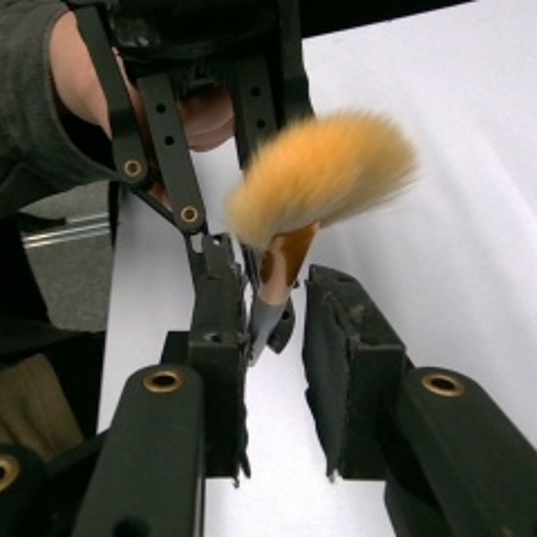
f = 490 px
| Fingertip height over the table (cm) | 14 |
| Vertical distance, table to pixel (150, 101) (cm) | 15 |
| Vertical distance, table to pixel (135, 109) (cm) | 15 |
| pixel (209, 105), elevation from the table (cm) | 13 |
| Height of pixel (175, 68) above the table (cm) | 15 |
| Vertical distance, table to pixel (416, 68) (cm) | 0 |
